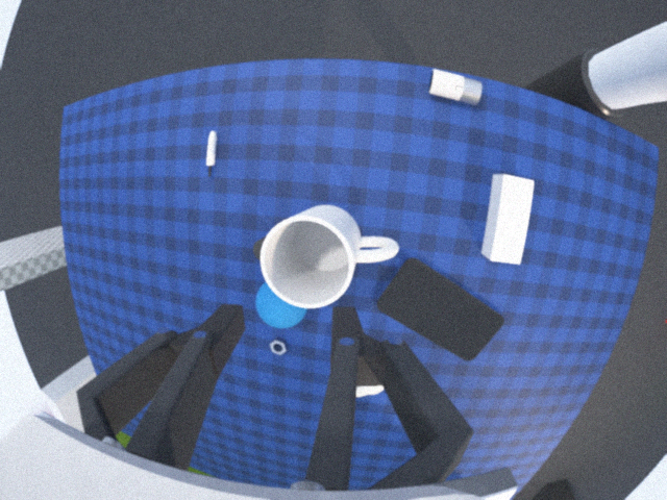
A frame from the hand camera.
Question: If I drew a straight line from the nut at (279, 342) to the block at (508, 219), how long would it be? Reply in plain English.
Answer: Estimated: 29.4 cm.

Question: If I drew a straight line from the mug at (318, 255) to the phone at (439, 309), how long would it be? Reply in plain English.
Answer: Estimated: 14.8 cm.

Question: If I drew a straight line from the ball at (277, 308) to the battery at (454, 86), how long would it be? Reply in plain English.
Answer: Estimated: 27.9 cm.

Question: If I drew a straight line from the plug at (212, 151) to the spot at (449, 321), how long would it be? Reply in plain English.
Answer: Estimated: 33.3 cm.

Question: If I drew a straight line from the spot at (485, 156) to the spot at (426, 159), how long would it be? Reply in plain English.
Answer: Estimated: 6.5 cm.

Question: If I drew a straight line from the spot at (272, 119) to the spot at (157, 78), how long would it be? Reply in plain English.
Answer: Estimated: 19.2 cm.

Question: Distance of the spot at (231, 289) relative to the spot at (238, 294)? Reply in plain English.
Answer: That's roughly 1.0 cm.

